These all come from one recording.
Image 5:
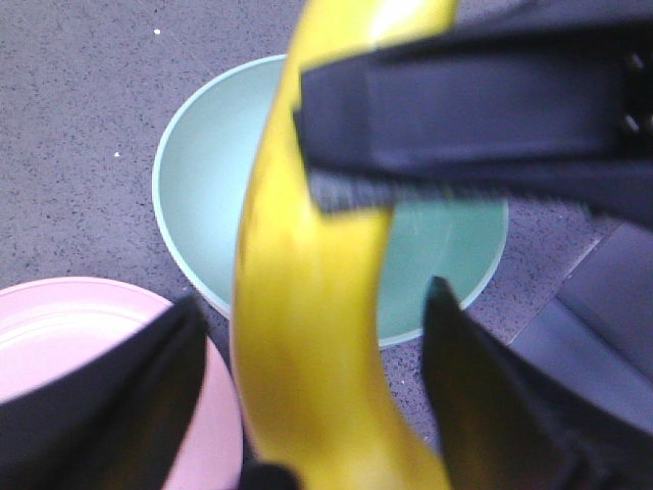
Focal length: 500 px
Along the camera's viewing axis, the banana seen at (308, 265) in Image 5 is 11 cm out.
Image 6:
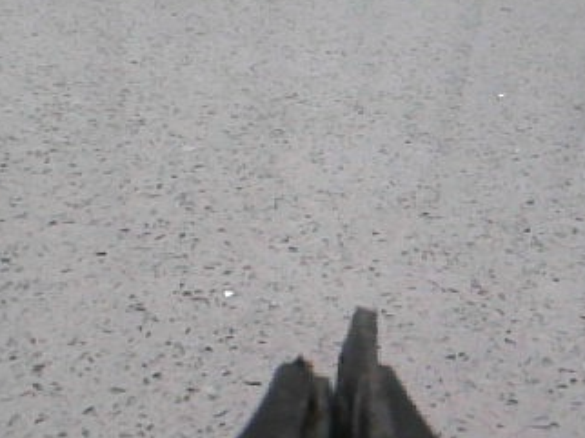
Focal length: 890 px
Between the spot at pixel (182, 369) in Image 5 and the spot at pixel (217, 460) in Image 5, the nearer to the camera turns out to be the spot at pixel (182, 369) in Image 5.
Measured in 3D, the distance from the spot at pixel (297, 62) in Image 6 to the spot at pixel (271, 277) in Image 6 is 17 cm.
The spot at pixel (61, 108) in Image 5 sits 40 cm from the camera.
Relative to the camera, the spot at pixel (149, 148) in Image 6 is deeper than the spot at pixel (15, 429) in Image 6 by 12 cm.
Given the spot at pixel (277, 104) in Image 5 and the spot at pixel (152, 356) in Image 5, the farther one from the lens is the spot at pixel (277, 104) in Image 5.
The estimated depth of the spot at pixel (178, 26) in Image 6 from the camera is 42 cm.
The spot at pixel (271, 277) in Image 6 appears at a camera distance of 25 cm.
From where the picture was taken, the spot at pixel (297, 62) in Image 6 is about 40 cm away.
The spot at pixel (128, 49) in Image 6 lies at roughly 39 cm from the camera.
